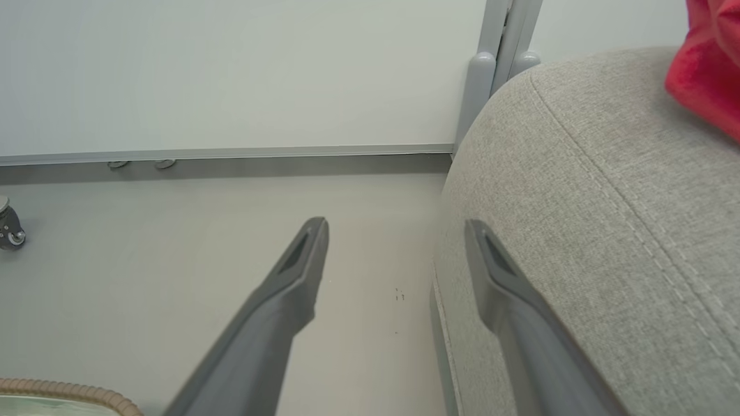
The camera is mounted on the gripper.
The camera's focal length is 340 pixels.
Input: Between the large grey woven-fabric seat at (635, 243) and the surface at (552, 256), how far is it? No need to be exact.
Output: approximately 4 centimetres
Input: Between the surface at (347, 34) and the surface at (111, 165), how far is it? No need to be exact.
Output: approximately 54 centimetres
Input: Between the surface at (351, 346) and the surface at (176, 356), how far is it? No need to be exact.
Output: approximately 21 centimetres
